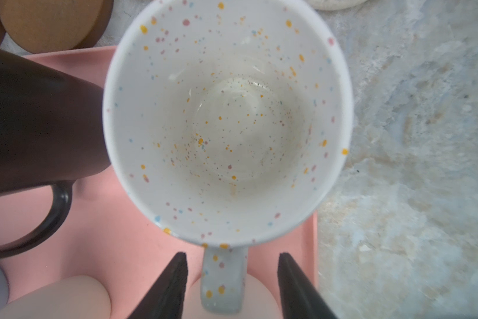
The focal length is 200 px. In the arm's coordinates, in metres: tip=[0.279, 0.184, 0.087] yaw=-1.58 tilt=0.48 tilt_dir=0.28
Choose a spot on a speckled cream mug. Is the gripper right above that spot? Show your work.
Speckled cream mug: at (228, 101)
Where the gripper would land: (229, 263)
Offset right in the picture ≈ -0.011 m
Offset up in the picture ≈ 0.087 m
Picture right, in the arm's axes = (cos(yaw), sin(yaw)) = (cos(-1.58), sin(-1.58)) = (-0.009, -1.000)
Picture up, in the arm's axes = (-sin(yaw), cos(yaw)) = (1.000, -0.009)
Move = offset right × picture right + offset up × picture up = -0.011 × (-0.009, -1.000) + 0.087 × (1.000, -0.009) = (0.087, 0.010) m
Target = tip + move = (0.279, 0.184) + (0.087, 0.010) = (0.366, 0.194) m
Length of the move = √(0.087² + 0.010²) = 0.088 m
Lined up (within 0.02 m)? 0.088 ≥ 0.02, so no
